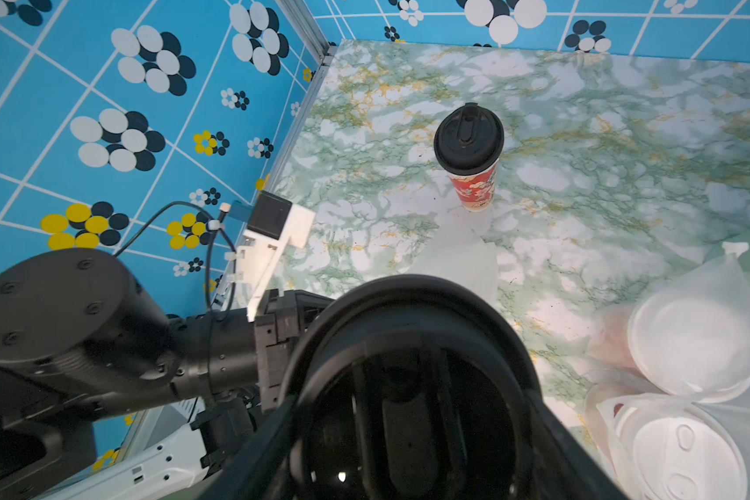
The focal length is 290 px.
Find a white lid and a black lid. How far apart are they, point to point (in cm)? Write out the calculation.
White lid: pixel (690, 339), depth ≈ 24.4 cm
Black lid: pixel (470, 132), depth ≈ 36.3 cm
Offset across the image ≈ 25.3 cm
Depth offset = 36.3 − 24.4 = 11.9 cm
Distance = √(offset across the image² + depth offset²) = √(25.3² + 11.9²) = 28.0 cm
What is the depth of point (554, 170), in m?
0.502
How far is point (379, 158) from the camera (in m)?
0.608
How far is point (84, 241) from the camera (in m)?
0.468
